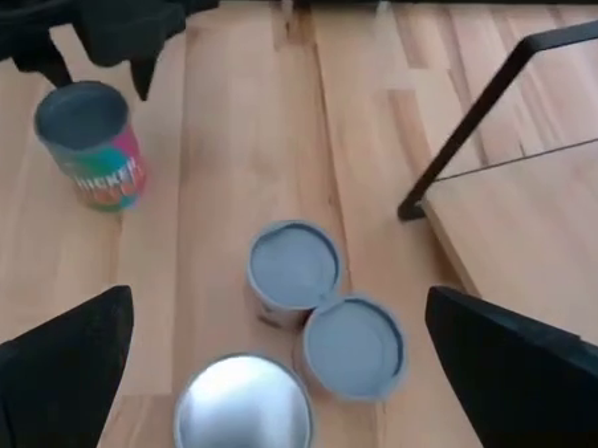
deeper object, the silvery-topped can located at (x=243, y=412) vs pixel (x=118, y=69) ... pixel (x=118, y=69)
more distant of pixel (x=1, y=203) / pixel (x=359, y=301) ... pixel (x=1, y=203)
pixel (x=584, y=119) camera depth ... 0.47 meters
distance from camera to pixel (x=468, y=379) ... 0.10 meters
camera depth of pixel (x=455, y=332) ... 0.10 meters
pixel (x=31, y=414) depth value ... 0.06 meters
